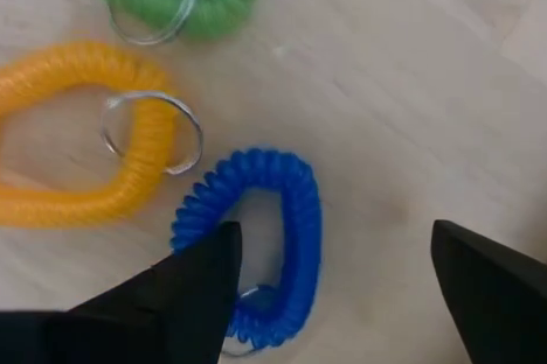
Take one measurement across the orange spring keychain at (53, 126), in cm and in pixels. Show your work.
Actual size ≈ 4.2 cm
Opposite edges: (30, 56), (86, 224)
Apparent size = sqrt((86 - 30)^2 + (224 - 56)^2) = 177 px
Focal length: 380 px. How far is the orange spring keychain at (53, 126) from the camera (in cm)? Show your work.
Depth = focal length * actual size / apparent size = 380 * 4.2 / 177 = 9.0 cm
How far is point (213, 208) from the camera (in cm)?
9.8
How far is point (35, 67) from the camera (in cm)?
8.7
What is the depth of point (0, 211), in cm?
9.2
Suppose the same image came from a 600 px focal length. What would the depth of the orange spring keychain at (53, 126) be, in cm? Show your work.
Depth = focal length * actual size / apparent size = 600 * 4.2 / 177 = 14.2 cm
